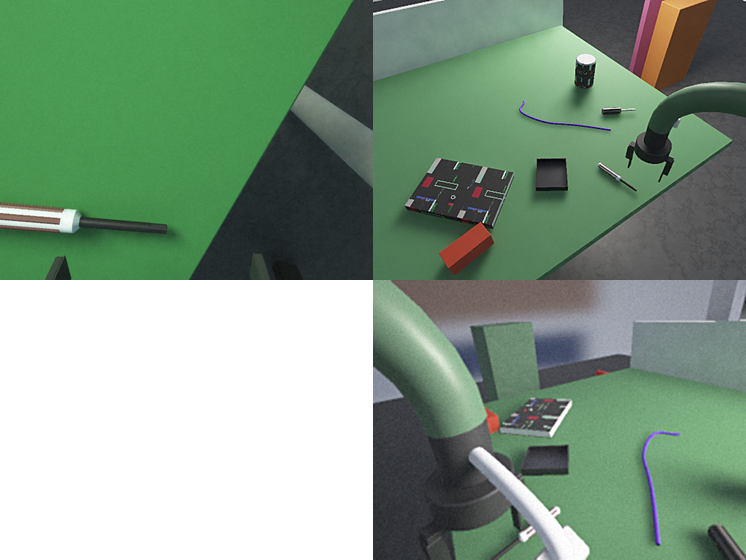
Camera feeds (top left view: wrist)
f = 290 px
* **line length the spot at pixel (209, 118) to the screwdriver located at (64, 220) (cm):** 10.2
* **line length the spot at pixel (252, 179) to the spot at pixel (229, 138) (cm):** 120.2
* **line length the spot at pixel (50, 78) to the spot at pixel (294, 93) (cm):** 12.5
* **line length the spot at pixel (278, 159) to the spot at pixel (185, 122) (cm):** 119.5
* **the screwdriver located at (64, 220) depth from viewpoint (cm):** 16.8
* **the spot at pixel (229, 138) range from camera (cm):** 16.4
